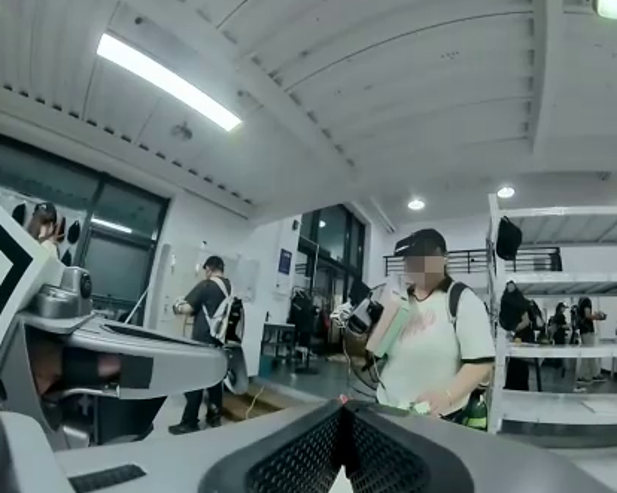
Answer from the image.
1. Distance of the point at (458, 362) relative to the point at (367, 240)? In meters, please.
6.65 m
2. Distance of the point at (361, 297) relative to the point at (233, 367)? In meters, please.
1.48 m
3. Distance of the point at (450, 154) relative to the point at (173, 267)? In meters, please.
3.14 m
4. Which sits closer to the camera, the point at (450, 154) or the point at (233, 367), in this frame?
The point at (233, 367)
5. Say the depth of the point at (173, 267). In meters, please.
2.36 m
6. Along the camera's viewing axis, how much farther is the point at (367, 240) than the point at (458, 362)? In meters, please.
6.48 m
